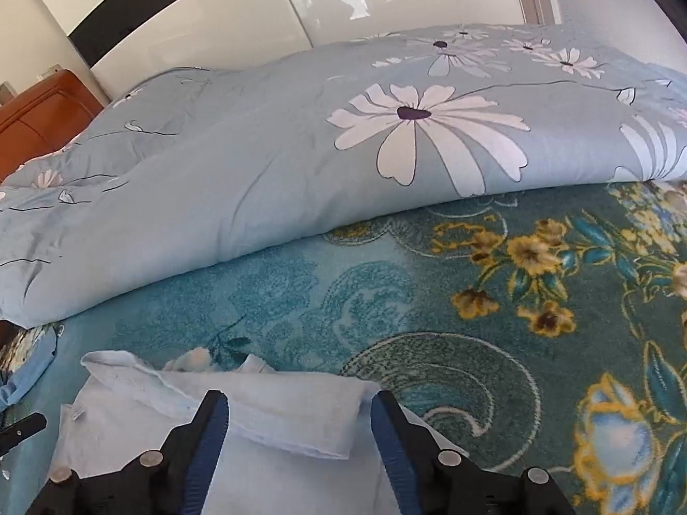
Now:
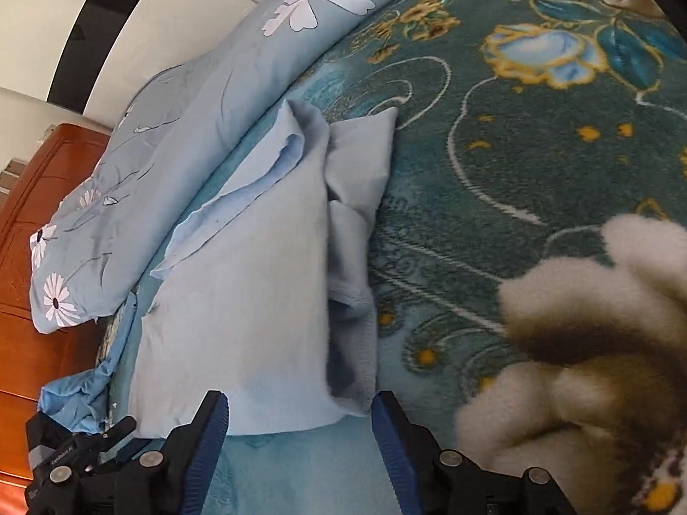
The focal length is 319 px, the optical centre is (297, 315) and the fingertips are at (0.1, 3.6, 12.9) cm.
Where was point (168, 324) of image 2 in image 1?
[91, 449]
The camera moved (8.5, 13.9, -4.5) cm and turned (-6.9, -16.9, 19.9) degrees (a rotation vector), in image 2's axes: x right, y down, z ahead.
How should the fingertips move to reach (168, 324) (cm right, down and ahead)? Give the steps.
Same point in image 1: (91, 449)
Lens distortion: too large to triangulate
Estimated depth ≈ 32.3 cm
Right of the camera ≈ -13.9 cm
Down from the camera ≈ 0.9 cm
From the fingertips = (right, down, depth) - fingertips = (-13.9, 0.9, 32.3) - (0.1, 3.6, 12.9) = (-14.0, -2.7, 19.4) cm
Would the fingertips close on that exact spot? no
